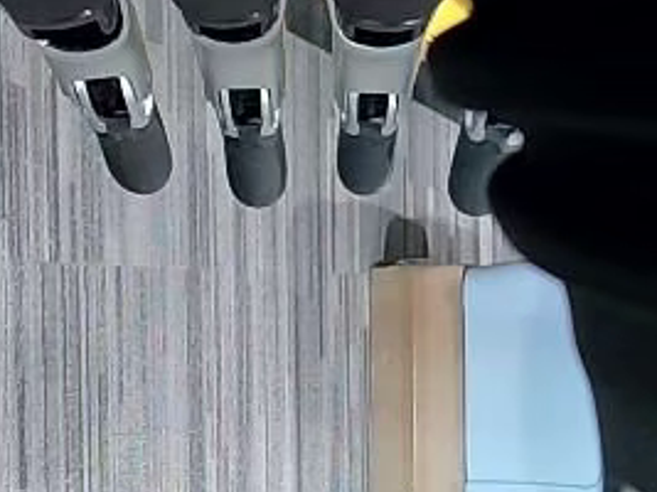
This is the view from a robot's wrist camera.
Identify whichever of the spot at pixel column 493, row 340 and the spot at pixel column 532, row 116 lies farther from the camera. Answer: spot at pixel column 493, row 340
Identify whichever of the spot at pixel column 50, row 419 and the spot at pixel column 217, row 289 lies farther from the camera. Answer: spot at pixel column 217, row 289
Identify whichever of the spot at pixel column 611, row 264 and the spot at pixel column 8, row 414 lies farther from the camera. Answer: spot at pixel column 8, row 414
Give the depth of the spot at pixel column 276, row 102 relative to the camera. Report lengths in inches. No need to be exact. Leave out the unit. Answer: 7
